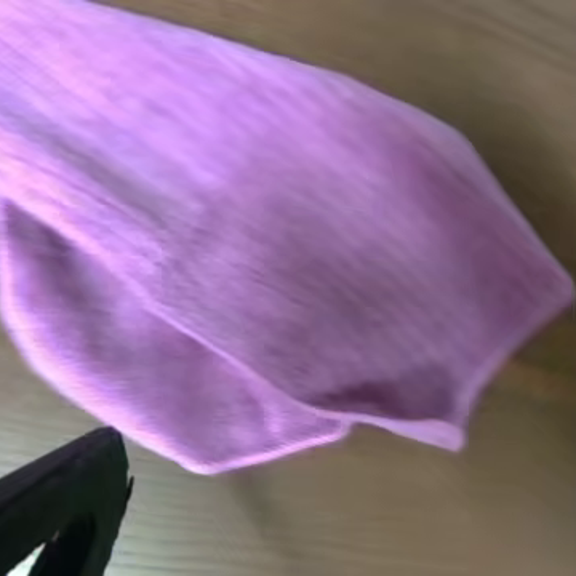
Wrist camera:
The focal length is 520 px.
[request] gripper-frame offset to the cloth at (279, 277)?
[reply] left by 3.8 cm, down by 2.4 cm and forward by 14.5 cm
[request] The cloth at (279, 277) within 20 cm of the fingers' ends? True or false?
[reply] true
